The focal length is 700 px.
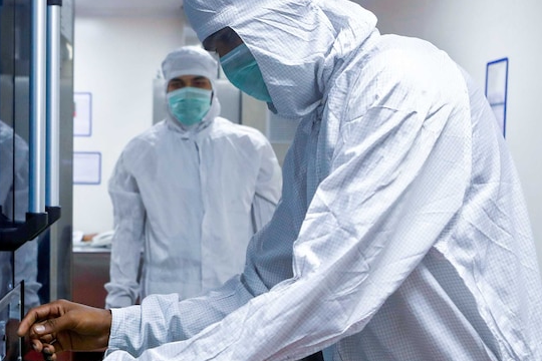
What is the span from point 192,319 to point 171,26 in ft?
12.7

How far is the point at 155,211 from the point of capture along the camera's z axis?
9.11 feet

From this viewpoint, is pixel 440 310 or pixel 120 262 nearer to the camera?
pixel 440 310

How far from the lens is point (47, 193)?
3.74 ft

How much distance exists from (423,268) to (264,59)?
15.1 inches

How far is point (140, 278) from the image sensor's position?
2.97 metres

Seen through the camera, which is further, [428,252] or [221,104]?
[221,104]

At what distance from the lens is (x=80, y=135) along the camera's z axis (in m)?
4.81

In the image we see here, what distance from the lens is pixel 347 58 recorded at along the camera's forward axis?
1.05m

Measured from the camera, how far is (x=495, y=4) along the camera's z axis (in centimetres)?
272

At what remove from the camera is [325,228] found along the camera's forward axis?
2.81ft

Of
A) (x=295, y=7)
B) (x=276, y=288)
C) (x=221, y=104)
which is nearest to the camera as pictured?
(x=276, y=288)

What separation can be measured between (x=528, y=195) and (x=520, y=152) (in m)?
0.17

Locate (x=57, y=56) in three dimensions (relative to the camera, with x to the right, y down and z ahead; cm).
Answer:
(-34, -20, 114)

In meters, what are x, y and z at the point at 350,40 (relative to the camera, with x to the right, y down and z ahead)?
(0.12, -0.21, 1.05)

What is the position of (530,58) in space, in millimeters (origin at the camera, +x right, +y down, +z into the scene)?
(912, -428, 2478)

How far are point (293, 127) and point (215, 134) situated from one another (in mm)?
740

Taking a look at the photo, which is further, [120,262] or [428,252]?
[120,262]

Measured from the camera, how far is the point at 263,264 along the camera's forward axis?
1263 millimetres

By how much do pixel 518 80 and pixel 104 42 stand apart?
3056 millimetres

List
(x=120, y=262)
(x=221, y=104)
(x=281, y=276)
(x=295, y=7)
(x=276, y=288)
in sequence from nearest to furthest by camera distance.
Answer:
(x=276, y=288) < (x=295, y=7) < (x=281, y=276) < (x=120, y=262) < (x=221, y=104)

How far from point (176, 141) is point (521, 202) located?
200 cm

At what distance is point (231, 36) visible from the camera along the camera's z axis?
3.58 ft
